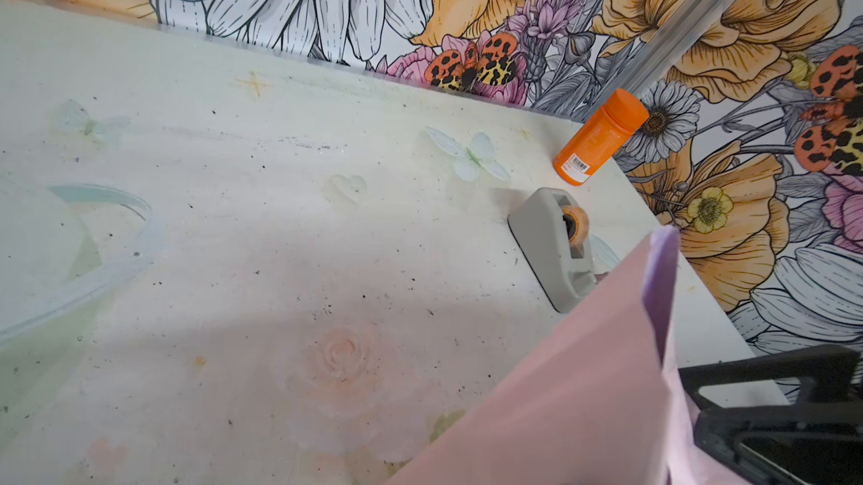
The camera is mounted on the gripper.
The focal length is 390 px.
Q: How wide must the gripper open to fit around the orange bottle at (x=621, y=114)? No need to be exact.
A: 5 centimeters.
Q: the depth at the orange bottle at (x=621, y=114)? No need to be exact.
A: 46 centimeters.
